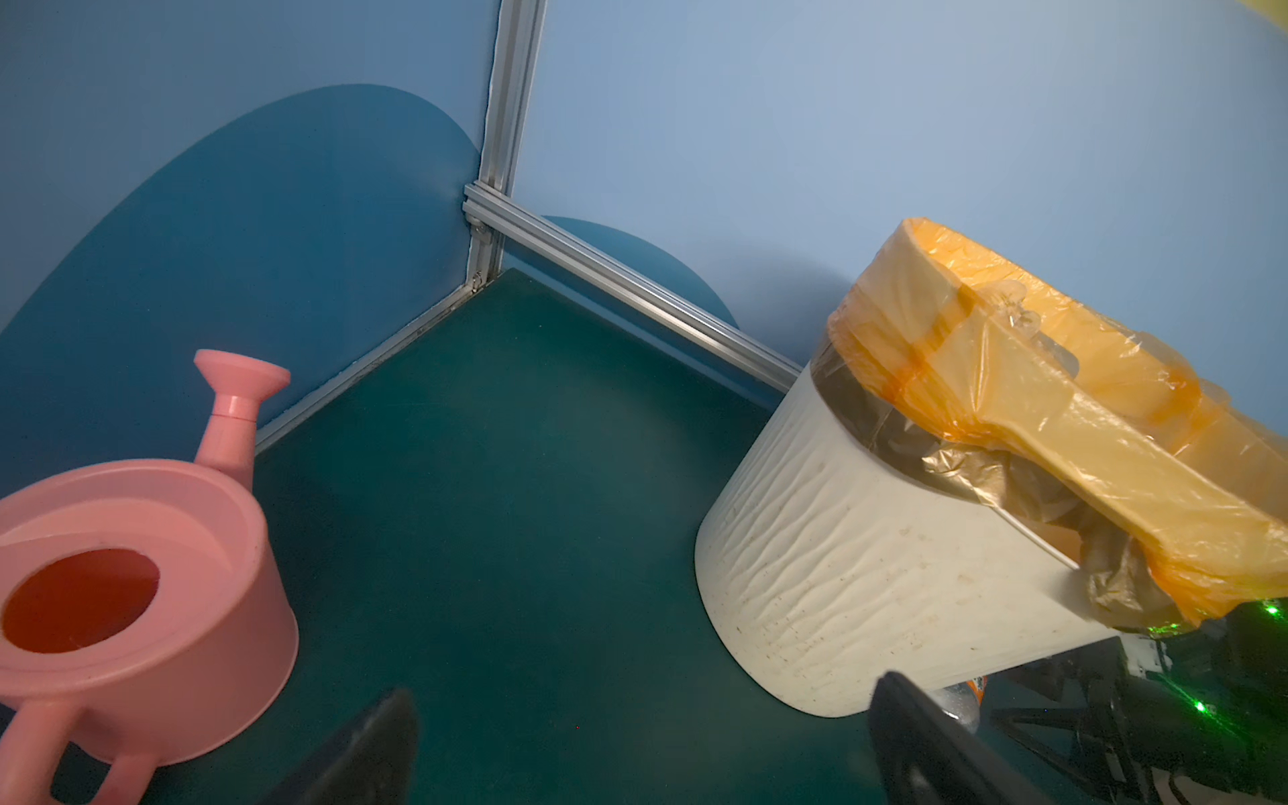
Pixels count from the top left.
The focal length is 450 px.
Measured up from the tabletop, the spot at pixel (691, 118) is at twenty-four centimetres.
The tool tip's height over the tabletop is twenty-four centimetres.
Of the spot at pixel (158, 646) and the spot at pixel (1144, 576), the spot at pixel (158, 646) is lower.
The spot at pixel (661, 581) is zero centimetres above the tabletop.
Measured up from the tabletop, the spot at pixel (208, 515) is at eleven centimetres.
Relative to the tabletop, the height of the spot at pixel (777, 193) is twenty-two centimetres.
